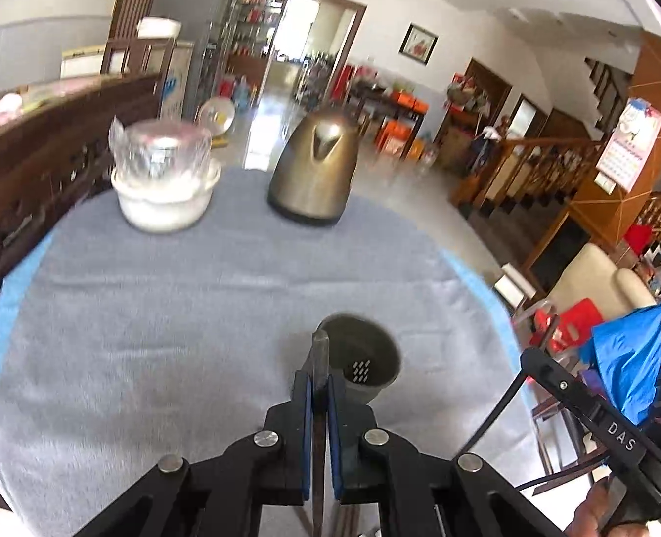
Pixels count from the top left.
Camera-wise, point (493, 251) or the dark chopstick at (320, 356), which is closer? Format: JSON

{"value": "dark chopstick at (320, 356)"}

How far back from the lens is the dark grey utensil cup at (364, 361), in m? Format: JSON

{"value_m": 0.28}

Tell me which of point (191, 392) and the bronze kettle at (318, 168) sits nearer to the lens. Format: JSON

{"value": "point (191, 392)"}

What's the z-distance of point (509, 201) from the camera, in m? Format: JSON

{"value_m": 2.90}

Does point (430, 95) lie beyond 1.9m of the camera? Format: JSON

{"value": true}

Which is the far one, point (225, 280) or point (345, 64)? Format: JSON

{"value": "point (345, 64)"}

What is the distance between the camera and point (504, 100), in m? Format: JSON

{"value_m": 3.85}

